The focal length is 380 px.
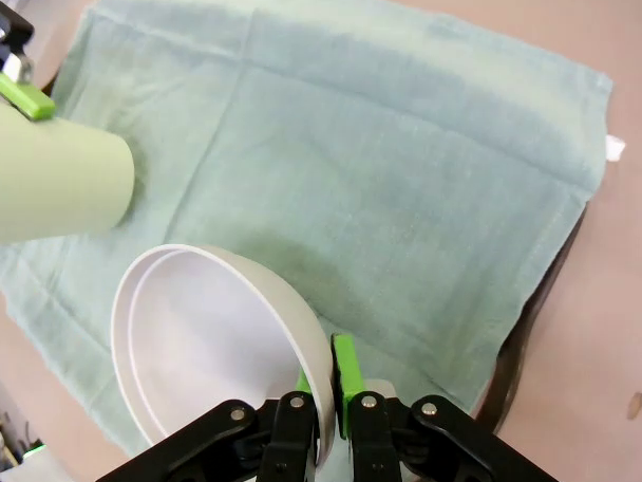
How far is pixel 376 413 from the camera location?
96mm

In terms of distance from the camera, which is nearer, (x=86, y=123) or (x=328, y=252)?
(x=328, y=252)

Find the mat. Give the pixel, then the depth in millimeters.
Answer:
(383, 170), 186 millimeters

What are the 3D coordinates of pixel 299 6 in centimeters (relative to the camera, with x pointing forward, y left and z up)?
(20.0, 1.3, 14.0)

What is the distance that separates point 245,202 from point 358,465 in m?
0.161

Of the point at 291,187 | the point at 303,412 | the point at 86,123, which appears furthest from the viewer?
the point at 86,123

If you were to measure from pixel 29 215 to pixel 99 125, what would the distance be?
0.435 ft

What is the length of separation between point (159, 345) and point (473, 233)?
156 millimetres

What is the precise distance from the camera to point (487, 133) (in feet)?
0.527

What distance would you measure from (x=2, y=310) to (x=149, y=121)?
0.306 m

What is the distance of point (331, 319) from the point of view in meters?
0.191

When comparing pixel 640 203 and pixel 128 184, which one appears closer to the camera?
pixel 640 203

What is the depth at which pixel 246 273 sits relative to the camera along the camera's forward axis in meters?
0.124

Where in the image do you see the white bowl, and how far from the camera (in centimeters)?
[200, 350], 17.1 centimeters

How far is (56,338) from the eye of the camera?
254 millimetres

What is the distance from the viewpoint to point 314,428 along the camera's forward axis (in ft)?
0.312

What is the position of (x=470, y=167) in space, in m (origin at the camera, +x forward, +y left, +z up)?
(0.167, -0.069, 0.034)

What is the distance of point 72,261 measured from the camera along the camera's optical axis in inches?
10.34

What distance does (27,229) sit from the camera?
16.1 centimetres
